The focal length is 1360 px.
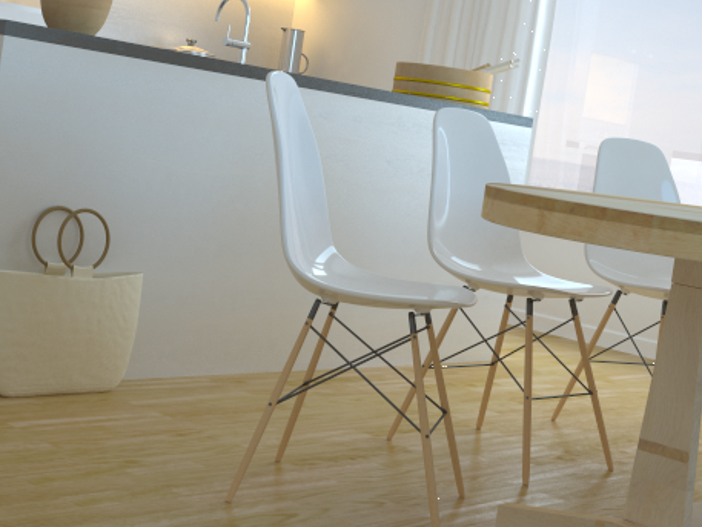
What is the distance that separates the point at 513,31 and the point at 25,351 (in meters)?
3.60

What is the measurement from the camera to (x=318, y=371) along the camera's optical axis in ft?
14.8

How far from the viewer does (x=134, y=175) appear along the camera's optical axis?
12.5 ft

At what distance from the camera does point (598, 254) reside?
4178 millimetres

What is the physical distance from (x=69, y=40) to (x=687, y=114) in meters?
3.32

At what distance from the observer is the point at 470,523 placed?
295 cm

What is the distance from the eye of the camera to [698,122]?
19.6ft

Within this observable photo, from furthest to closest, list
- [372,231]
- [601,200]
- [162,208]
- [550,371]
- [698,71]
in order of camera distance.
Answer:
1. [698,71]
2. [550,371]
3. [372,231]
4. [162,208]
5. [601,200]

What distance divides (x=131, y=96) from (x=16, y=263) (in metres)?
0.57

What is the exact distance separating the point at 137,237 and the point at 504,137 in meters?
1.76

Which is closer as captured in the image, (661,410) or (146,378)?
(661,410)

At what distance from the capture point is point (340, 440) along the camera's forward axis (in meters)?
3.55

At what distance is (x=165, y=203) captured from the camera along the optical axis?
3.91 meters

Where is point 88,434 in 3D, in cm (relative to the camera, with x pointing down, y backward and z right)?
(40, -323, -62)

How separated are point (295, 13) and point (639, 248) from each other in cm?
545

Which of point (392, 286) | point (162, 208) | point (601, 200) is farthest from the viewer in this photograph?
point (162, 208)

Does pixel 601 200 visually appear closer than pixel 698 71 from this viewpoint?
Yes

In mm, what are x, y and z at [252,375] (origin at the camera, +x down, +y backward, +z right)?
(347, -4264, -306)

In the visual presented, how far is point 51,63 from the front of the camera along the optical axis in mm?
3540

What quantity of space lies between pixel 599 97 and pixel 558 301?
38.3 inches

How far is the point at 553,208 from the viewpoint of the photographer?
237 cm

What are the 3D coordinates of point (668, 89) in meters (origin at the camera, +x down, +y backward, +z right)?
(-0.78, -6.08, 1.43)

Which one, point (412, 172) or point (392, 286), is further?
point (412, 172)
